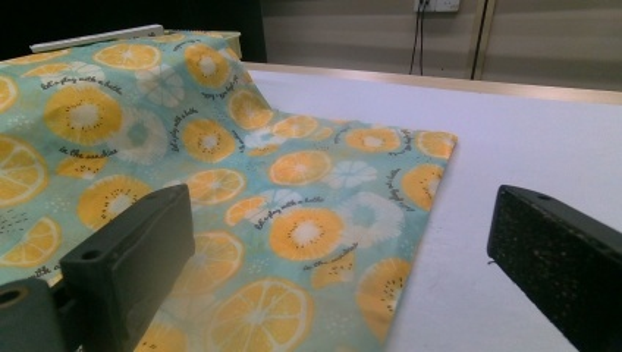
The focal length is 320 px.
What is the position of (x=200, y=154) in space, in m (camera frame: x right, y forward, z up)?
(-0.096, 0.277, 0.018)

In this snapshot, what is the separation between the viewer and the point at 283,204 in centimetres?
21.8

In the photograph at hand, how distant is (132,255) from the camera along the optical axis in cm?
6.3

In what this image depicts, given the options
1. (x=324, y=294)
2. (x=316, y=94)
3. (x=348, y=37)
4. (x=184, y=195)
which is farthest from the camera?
(x=348, y=37)

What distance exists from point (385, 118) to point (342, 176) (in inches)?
4.59

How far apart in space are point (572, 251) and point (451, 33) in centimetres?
149.1

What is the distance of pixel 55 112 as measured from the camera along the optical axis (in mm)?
215

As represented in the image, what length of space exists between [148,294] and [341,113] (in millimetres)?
295

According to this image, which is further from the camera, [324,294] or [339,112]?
[339,112]

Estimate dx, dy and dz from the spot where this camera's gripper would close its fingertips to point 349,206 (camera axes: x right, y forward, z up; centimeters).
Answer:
(1.7, 9.5, -1.3)

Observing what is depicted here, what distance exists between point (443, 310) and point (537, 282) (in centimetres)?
8.1

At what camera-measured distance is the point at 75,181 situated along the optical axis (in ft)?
0.69

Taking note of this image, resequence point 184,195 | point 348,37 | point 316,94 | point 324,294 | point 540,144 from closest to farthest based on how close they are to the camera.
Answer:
point 184,195, point 324,294, point 540,144, point 316,94, point 348,37

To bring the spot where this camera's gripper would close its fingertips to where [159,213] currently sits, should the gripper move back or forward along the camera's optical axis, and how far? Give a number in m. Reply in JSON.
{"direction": "back", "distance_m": 0.037}

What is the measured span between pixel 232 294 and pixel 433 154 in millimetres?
179

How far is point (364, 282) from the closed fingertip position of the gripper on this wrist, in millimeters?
68

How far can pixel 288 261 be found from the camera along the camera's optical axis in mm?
175

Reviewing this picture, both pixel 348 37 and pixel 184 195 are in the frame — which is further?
pixel 348 37

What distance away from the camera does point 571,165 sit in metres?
0.22

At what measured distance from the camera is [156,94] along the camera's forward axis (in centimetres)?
26.4

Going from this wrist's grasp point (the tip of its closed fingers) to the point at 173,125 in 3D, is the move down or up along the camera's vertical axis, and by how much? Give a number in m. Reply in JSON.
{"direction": "up", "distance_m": 0.049}

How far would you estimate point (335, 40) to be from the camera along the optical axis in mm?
1572

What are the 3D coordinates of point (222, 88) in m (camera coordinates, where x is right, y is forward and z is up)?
(-0.087, 0.315, 0.086)

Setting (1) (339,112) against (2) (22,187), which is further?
(1) (339,112)

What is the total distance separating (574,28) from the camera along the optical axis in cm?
112.6

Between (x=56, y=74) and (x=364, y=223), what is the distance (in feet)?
0.80

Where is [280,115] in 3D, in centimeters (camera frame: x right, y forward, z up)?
(-3.2, 34.5, 6.5)
